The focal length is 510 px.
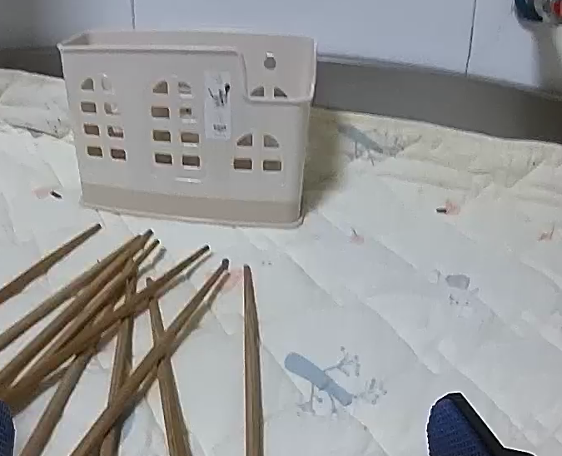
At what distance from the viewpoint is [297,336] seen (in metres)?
0.304

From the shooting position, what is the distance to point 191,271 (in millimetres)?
352

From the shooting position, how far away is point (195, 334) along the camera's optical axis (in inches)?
11.77

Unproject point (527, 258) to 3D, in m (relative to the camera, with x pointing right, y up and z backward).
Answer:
(0.209, -0.023, -0.396)

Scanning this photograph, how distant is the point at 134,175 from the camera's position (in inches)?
15.57

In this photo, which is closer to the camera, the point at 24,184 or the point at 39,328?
the point at 39,328

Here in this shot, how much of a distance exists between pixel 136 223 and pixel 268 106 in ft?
0.468

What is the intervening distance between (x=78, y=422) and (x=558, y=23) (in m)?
0.447

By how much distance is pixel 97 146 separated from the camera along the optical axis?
390mm

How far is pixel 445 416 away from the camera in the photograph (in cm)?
10.2

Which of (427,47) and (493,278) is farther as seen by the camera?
(427,47)

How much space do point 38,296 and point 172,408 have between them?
0.138 m

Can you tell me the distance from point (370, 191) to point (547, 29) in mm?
244

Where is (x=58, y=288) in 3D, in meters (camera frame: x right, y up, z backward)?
(-0.151, -0.041, -0.325)

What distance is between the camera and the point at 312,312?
0.324 m

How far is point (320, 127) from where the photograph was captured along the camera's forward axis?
468 millimetres

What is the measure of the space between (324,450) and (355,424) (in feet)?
0.079

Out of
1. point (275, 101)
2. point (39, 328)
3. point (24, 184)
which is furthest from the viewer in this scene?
point (24, 184)

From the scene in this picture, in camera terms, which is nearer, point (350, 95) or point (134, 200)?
point (134, 200)

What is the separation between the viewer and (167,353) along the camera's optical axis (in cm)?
27.9

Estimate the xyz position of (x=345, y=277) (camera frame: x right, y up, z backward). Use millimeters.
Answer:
(46, -34, -358)

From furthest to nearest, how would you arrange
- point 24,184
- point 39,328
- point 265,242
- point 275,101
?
point 24,184, point 265,242, point 275,101, point 39,328

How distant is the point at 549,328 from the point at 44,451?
1.075 ft
